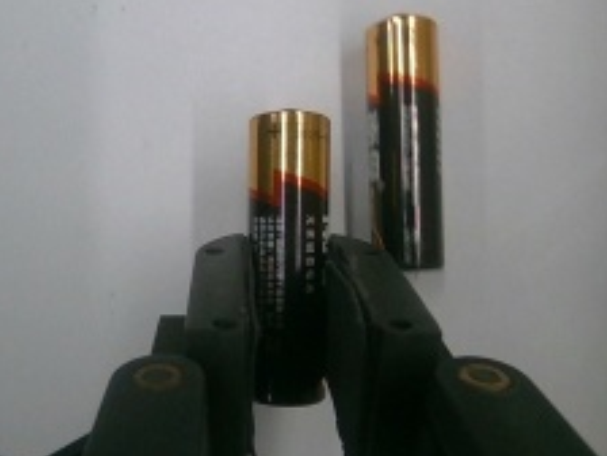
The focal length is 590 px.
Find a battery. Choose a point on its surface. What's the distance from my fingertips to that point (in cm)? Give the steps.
Where the fingertips would meet: pixel (286, 305), depth: about 11.2 cm
Battery: pixel (285, 131), depth: about 9.7 cm
Ahead = object depth - fingertip depth = 9.7 - 11.2 = -1.5 cm
Right of the fingertips: about -0.1 cm
Down from the fingertips: about -2.9 cm
Total distance = sqrt(ahead^2 + right^2 + down^2) = sqrt((-1.5)^2 + (-0.1)^2 + (-2.9)^2) = 3.3 cm
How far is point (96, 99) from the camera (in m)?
0.13
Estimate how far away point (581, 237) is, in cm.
12.7
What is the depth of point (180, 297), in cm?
12.8
